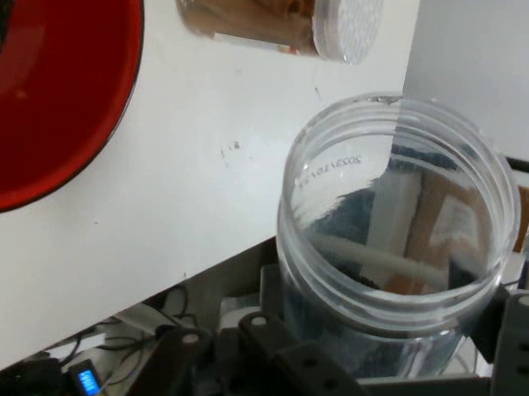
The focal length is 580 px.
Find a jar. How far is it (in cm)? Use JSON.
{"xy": [330, 24], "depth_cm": 32.8}
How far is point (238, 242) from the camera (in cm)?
53.2
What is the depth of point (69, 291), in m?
0.37
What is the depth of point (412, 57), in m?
1.10
